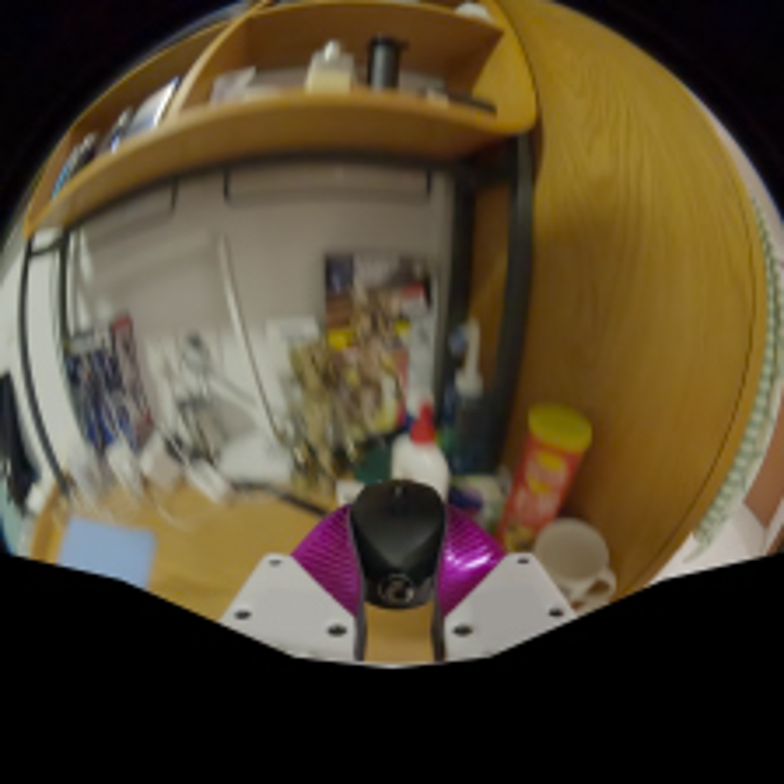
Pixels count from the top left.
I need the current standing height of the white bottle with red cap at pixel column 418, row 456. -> ~18.3 cm
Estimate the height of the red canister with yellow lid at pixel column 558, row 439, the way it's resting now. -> ~20.8 cm
